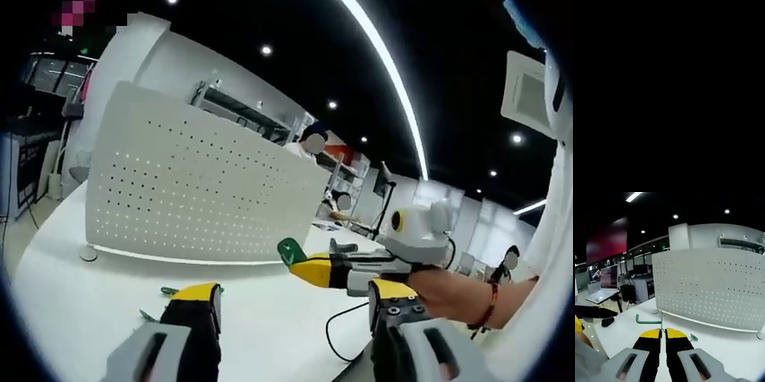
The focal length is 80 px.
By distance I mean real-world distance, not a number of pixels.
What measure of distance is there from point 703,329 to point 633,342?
332 millimetres

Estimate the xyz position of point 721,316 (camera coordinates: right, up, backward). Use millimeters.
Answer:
(251, -138, -332)

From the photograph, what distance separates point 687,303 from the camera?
42.3cm

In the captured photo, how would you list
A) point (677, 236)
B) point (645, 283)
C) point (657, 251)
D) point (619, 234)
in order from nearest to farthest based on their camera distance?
point (619, 234)
point (645, 283)
point (677, 236)
point (657, 251)

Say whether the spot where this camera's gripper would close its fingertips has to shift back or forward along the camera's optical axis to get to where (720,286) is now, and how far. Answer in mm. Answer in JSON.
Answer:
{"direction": "forward", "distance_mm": 187}

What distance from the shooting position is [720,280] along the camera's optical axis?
31.0cm

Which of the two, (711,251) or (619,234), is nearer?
(711,251)

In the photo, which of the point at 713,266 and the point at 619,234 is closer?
the point at 713,266

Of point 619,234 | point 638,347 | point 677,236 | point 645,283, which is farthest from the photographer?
point 677,236

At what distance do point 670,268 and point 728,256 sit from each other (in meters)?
0.296

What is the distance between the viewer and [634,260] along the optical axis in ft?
15.457

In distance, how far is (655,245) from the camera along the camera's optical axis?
3890 mm

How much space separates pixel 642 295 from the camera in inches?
97.08

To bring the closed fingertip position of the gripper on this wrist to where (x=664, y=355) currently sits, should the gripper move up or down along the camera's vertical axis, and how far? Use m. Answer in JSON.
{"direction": "down", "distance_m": 0.185}

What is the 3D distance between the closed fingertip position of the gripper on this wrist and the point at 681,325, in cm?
31.2

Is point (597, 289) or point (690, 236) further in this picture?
point (597, 289)

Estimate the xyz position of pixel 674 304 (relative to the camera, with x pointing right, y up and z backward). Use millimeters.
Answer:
(27, -103, -473)

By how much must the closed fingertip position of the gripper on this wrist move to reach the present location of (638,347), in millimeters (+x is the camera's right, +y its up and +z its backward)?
(-27, 7, 72)

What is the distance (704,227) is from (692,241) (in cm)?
70.5

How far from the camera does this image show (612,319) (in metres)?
0.396

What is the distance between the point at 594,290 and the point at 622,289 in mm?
1799

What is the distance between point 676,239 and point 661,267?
256.7 centimetres

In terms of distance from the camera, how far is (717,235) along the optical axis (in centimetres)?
198.6

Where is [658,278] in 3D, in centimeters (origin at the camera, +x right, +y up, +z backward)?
(-6.9, 4.9, -49.5)

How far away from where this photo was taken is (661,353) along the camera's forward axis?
9.25 inches

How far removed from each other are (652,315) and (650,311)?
0.055 metres

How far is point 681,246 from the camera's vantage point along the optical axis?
2.502 m
